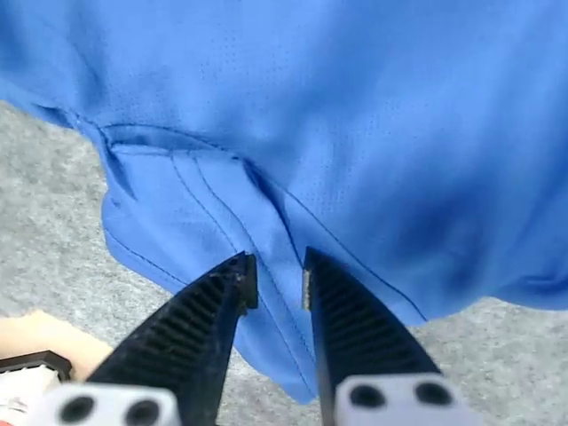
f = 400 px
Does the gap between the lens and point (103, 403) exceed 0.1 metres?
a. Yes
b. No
b
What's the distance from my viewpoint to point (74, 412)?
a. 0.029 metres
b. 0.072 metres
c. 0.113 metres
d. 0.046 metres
b
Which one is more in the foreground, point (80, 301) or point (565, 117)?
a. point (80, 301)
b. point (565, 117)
b
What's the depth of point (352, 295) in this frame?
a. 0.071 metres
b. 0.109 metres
b
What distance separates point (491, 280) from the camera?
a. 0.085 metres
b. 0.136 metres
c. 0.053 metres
b
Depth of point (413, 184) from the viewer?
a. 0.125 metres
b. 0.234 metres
a
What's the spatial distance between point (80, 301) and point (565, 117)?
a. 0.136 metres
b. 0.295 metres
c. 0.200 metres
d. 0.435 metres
c
